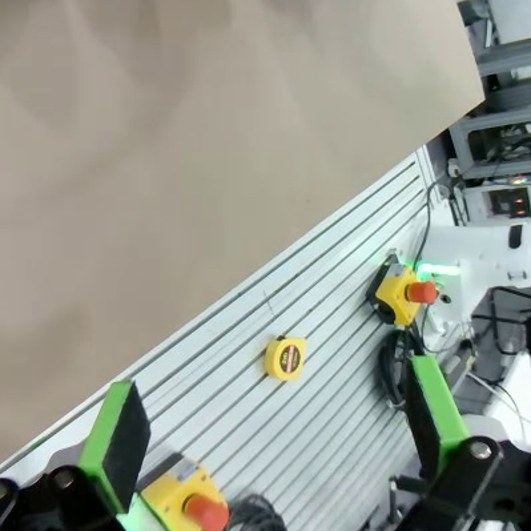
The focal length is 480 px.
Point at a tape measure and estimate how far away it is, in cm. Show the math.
Position in the image: (285, 353)
Edge pixels: (283, 380), (286, 339)
Apparent size = sqrt((286 - 283)^2 + (380 - 339)^2) = 41 px
True size: about 5.7 cm
Depth = focal length * true size / apparent size = 480 * 5.7 / 41 = 66.7 cm
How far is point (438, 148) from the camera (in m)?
2.55
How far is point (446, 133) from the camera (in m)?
2.59
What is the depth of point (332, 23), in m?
0.55
